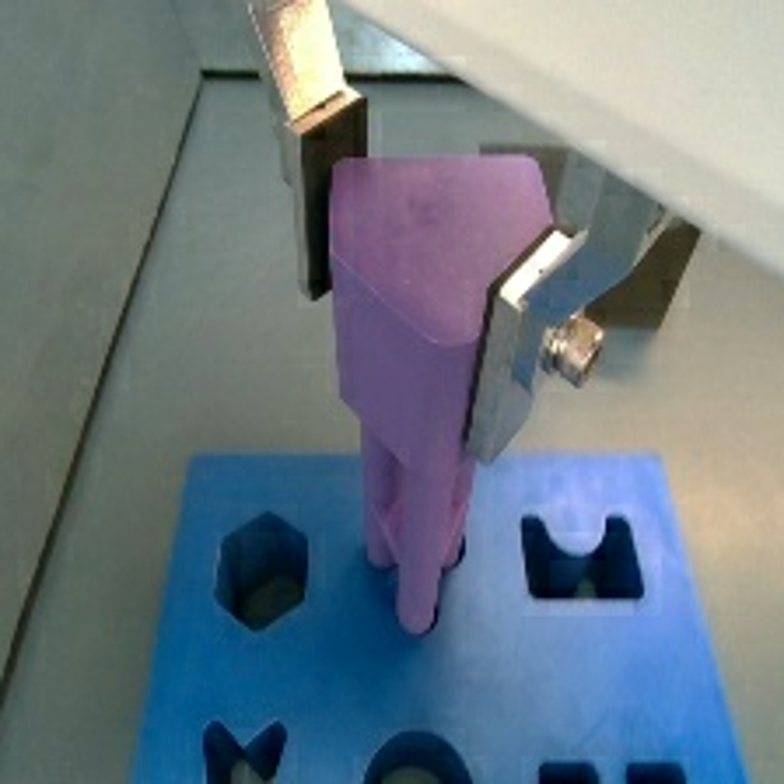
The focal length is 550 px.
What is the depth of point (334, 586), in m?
0.234
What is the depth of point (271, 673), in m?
0.218
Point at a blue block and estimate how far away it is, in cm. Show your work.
Position in the image: (593, 694)
Edge pixels: (155, 675), (715, 675)
Size in the image = 715 - 155 = 560 px
Actual size ≈ 22.2 cm
Depth = focal length * actual size / size in the image = 550 * 22.2 / 560 = 21.8 cm
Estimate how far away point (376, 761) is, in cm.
21.2
